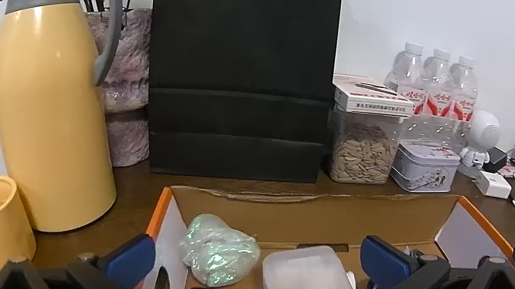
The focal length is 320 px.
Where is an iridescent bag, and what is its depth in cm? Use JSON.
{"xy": [220, 249], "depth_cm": 25.4}
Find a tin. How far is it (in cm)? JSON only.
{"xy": [423, 168], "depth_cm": 44.8}
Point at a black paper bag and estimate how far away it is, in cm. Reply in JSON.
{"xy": [245, 60], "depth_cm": 40.6}
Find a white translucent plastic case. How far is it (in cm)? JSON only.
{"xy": [307, 281], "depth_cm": 22.5}
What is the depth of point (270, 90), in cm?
42.1
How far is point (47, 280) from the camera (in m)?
0.076
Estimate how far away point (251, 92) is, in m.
0.424
